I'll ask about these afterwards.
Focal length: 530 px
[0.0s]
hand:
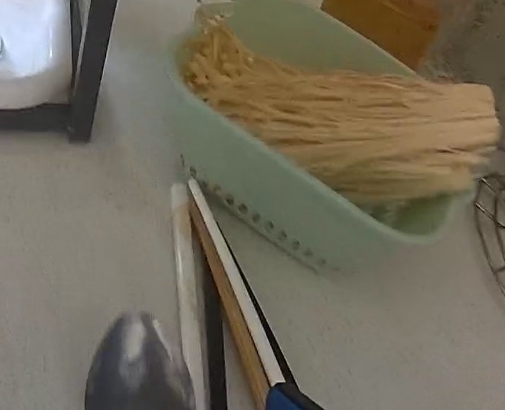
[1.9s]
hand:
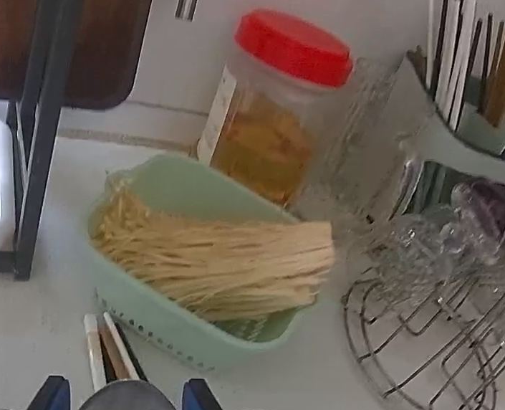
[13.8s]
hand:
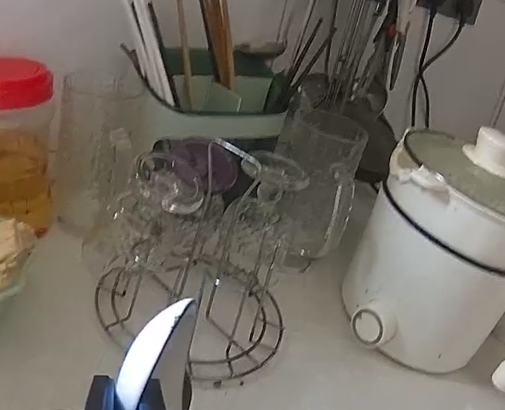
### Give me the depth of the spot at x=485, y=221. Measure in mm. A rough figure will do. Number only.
406

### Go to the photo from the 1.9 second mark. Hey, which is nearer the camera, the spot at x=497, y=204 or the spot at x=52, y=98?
spot at x=52, y=98

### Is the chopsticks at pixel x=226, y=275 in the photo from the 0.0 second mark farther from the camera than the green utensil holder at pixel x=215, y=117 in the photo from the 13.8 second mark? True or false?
false

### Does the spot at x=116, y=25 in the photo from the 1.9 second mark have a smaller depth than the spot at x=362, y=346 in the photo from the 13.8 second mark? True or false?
true

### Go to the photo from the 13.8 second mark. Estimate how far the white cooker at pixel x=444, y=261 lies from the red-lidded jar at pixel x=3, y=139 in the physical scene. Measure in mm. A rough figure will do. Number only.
388

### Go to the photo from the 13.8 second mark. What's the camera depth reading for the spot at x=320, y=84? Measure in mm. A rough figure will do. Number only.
645

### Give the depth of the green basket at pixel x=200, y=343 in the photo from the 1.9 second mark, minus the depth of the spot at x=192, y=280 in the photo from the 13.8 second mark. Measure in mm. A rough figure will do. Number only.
-221

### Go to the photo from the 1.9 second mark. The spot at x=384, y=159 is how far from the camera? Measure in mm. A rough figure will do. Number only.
450

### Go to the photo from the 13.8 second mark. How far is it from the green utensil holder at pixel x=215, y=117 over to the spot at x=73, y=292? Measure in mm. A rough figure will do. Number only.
213

